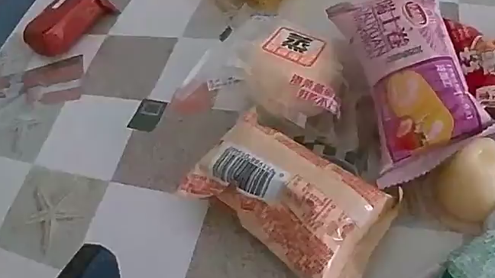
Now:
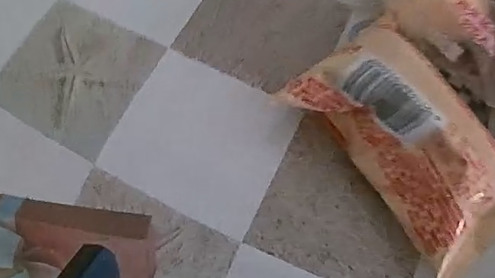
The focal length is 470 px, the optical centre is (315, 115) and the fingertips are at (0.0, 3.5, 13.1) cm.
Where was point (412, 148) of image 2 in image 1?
[274, 204]
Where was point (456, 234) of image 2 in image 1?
[325, 261]
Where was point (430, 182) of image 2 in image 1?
[293, 226]
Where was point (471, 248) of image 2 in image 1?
[353, 270]
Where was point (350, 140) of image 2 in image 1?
[237, 212]
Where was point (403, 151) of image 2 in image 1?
[269, 208]
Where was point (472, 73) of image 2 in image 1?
[323, 130]
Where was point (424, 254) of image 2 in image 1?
out of view
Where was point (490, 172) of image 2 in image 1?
[343, 204]
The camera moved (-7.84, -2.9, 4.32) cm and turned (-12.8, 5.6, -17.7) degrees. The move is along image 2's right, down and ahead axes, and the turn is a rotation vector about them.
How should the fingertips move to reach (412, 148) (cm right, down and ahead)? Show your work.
In image 1: (274, 204)
Lens distortion: small
Corrected for the turn = (274, 204) rotated by (12.8, -5.6, 17.7) degrees = (219, 76)
Disparity in x = 219 - 412 = -193 px
Pixels from centre = 219 - 315 = -96 px
Depth = (focal length * move right - pixels from centre * move ahead) / disparity = (470 * (-7.84) - (-96) * 4.32) / (-193) = (-3684.8 - (-414.72)) / (-193) = -3270.08 / (-193) = 16.9 cm
Right of the camera = (x - centre x) * depth / focal length = (412 - 315) * 16.9 / 470 = 3.5 cm
Down from the camera = (y - centre y) * depth / focal length = (148 - 115) * 16.9 / 470 = 1.2 cm
Offset = (right, down, depth) - fingertips = (3.5, 1.2, 16.9) - (0.0, 3.5, 13.1) = (3.5, -2.3, 3.8) cm
Would the fingertips close on that exact spot? no
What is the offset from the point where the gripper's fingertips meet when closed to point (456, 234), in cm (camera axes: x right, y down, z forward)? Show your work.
In image 1: (325, 261)
Lens distortion: large, but it has little effect on this depth
Corrected for the turn = (325, 261) rotated by (12.8, -5.6, 17.7) degrees = (252, 143)
Disparity in x = 252 - 456 = -204 px
Pixels from centre = 252 - 315 = -63 px
Depth = (focal length * move right - pixels from centre * move ahead) / disparity = (470 * (-7.84) - (-63) * 4.32) / (-204) = (-3684.8 - (-272.16)) / (-204) = -3412.64 / (-204) = 16.7 cm
Right of the camera ~ 5.3 cm
Down from the camera ~ 4.5 cm
Offset = (right, down, depth) - fingertips = (5.3, 4.5, 16.7) - (0.0, 3.5, 13.1) = (5.3, 1.0, 3.6) cm
Would the fingertips close on that exact spot? no
